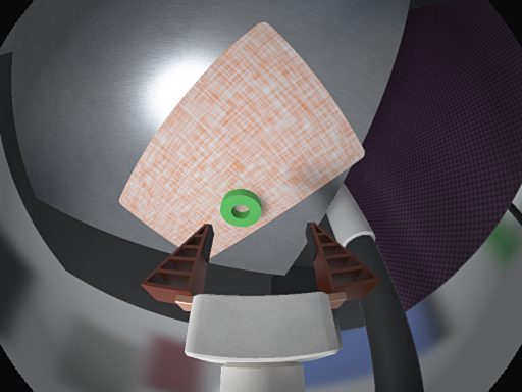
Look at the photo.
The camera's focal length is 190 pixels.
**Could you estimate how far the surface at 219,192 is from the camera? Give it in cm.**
about 31.9 cm

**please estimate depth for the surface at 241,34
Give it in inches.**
about 7.0 in

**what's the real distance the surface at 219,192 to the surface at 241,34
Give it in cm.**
about 25.3 cm

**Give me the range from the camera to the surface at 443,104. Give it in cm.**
about 32.2 cm

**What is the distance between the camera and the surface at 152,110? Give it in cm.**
about 23.4 cm

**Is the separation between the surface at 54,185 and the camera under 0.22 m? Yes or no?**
no

